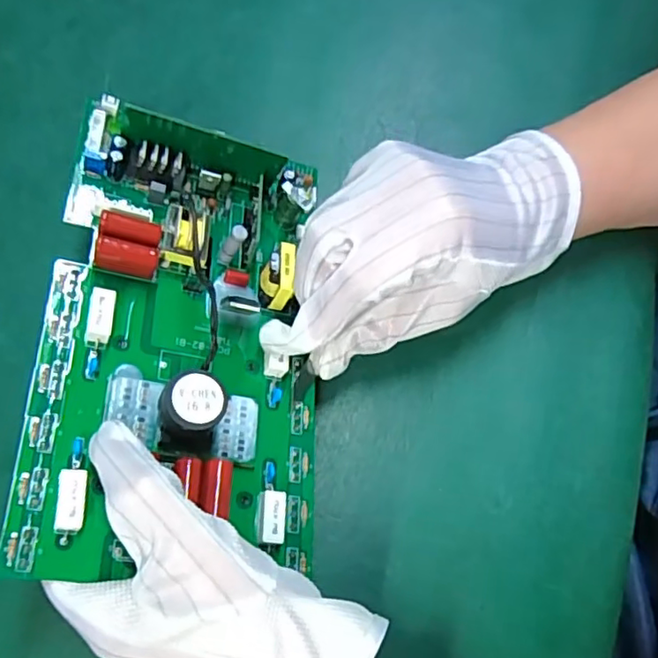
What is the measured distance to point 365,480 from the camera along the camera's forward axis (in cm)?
30.3

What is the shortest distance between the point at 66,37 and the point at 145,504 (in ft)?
1.06

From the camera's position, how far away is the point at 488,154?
0.998 feet

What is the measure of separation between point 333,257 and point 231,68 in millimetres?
197

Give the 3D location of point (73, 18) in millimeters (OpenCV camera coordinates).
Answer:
(-162, -191, 391)

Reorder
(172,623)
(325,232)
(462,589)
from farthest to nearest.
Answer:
(462,589), (325,232), (172,623)

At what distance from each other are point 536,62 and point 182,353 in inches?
11.97

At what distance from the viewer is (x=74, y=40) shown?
386 millimetres

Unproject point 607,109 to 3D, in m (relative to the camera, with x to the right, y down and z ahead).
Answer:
(0.141, -0.109, 0.334)

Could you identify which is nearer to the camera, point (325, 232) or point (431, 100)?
point (325, 232)

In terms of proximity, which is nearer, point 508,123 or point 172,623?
point 172,623

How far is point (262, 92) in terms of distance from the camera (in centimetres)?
38.8

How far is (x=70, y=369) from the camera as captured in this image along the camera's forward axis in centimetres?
24.3

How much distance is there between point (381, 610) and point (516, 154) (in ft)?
0.75

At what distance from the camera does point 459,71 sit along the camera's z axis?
0.40 meters

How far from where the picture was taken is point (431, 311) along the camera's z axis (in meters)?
0.28

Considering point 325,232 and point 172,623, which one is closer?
point 172,623

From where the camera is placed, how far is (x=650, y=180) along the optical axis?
31.8cm

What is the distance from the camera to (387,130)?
1.253 ft

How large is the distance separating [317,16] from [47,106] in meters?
0.18

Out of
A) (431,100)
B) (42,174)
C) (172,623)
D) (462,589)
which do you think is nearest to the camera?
(172,623)

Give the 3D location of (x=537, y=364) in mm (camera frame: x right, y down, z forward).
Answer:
(111, 22, 329)

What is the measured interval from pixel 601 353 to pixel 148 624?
10.63 inches
